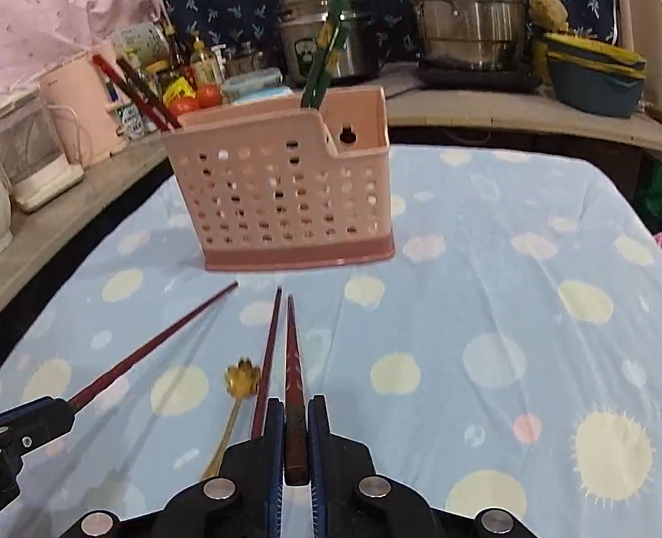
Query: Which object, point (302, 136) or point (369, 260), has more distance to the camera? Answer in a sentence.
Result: Point (369, 260) is farther.
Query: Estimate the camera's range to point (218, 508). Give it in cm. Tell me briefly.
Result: About 6.3 cm.
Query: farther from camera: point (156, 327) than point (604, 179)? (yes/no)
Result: no
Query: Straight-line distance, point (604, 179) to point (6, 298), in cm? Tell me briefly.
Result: roughly 81.1 cm
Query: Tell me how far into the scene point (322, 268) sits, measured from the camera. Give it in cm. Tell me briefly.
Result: Depth: 36.0 cm.
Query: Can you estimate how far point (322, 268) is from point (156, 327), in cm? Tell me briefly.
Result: Roughly 16.1 cm in a straight line.
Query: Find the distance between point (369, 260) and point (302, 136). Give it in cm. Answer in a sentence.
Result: I get 12.9 cm.
